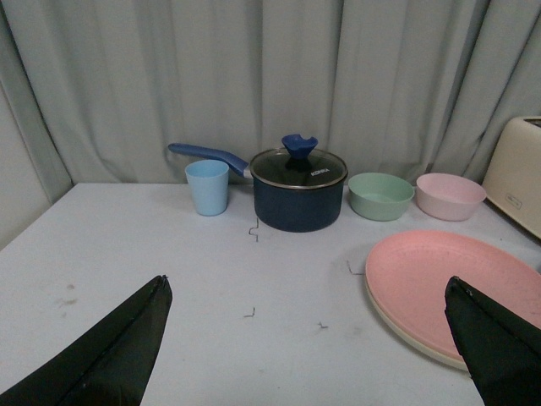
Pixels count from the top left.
how far r the fingers from the pink plate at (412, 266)
Answer in millimeters. Digits only.
428
